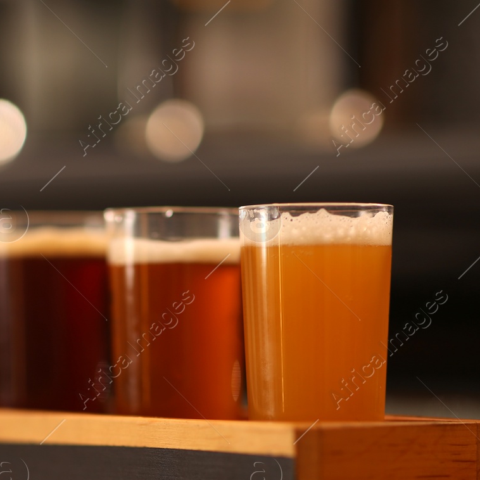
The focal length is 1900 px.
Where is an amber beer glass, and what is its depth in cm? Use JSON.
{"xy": [316, 309], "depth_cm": 72.2}
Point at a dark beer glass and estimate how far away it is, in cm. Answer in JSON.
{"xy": [176, 311], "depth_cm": 77.2}
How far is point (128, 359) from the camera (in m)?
0.781
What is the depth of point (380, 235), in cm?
73.0
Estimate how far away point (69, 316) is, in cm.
83.8
